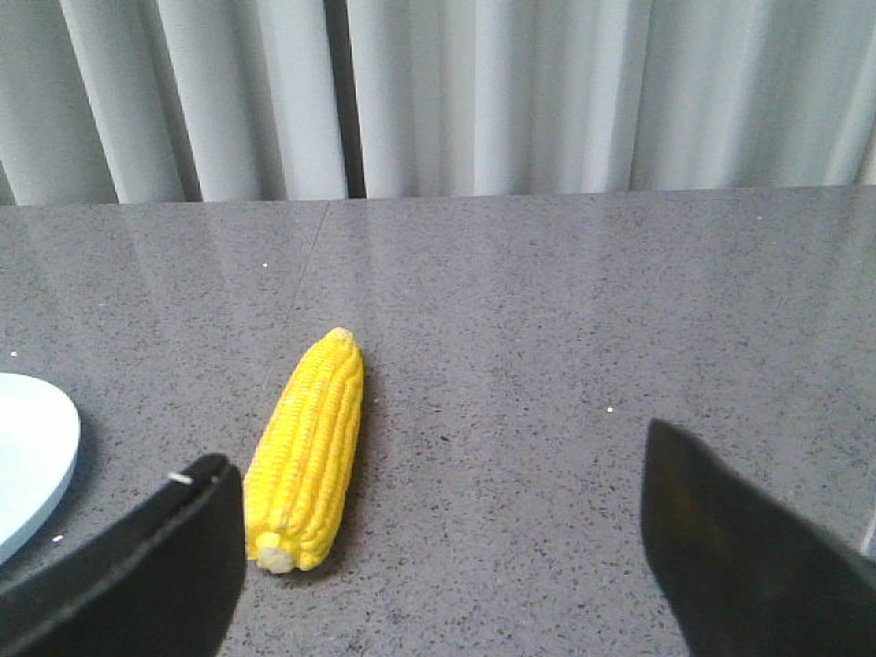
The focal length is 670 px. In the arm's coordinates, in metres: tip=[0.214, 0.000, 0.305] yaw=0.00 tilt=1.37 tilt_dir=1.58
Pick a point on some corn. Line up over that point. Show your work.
Corn: at (296, 479)
Spot straight below the gripper: below the image
Offset right in the image ≈ -0.081 m
Offset up in the image ≈ 0.150 m
Image right, in the arm's axes = (cos(yaw), sin(yaw)) = (cos(0.00), sin(0.00)) = (1.000, 0.000)
Image up, in the arm's axes = (-sin(yaw), cos(yaw)) = (0.000, 1.000)
Move = offset right × image right + offset up × image up = -0.081 × (1.000, 0.000) + 0.150 × (0.000, 1.000) = (-0.081, 0.150) m
New position = tip + move = (0.214, 0.000) + (-0.081, 0.150) = (0.133, 0.150) m
Distance to move = √((-0.081)² + 0.150²) = 0.170 m
Lined up before the move (within 0.02 m)? 0.170 ≥ 0.02, so no
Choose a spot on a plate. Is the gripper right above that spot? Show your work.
Plate: at (37, 416)
Spot straight below the gripper: below the image
Offset right in the image ≈ -0.263 m
Offset up in the image ≈ 0.242 m
Image right, in the arm's axes = (cos(yaw), sin(yaw)) = (cos(0.00), sin(0.00)) = (1.000, 0.000)
Image up, in the arm's axes = (-sin(yaw), cos(yaw)) = (0.000, 1.000)
Move = offset right × image right + offset up × image up = -0.263 × (1.000, 0.000) + 0.242 × (0.000, 1.000) = (-0.263, 0.242) m
New position = tip + move = (0.214, 0.000) + (-0.263, 0.242) = (-0.049, 0.242) m
Distance to move = √((-0.263)² + 0.242²) = 0.357 m
Lined up (within 0.02 m)? 0.357 ≥ 0.02, so no
